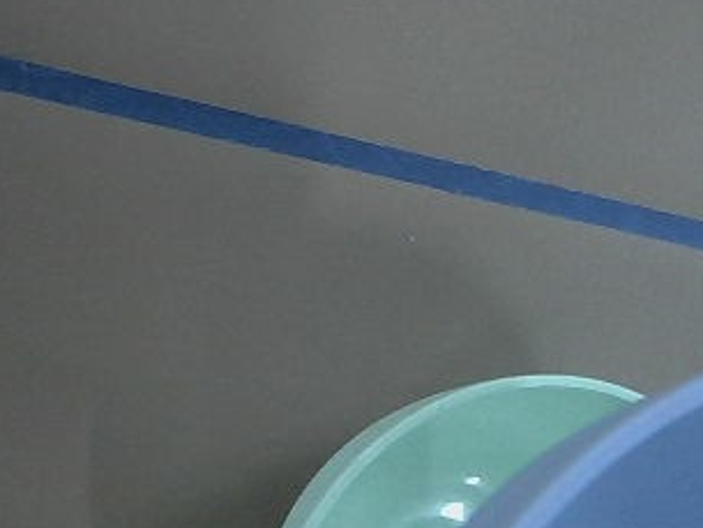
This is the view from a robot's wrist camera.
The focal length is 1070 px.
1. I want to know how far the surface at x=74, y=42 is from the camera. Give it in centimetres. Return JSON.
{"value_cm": 31.0}
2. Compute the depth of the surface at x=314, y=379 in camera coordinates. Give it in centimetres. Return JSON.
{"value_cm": 33.4}
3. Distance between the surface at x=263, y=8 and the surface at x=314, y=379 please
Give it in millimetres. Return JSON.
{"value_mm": 116}
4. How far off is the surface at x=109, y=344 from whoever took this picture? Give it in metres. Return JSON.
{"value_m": 0.313}
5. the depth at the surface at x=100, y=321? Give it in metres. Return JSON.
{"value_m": 0.312}
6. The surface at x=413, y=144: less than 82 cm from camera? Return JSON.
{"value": true}
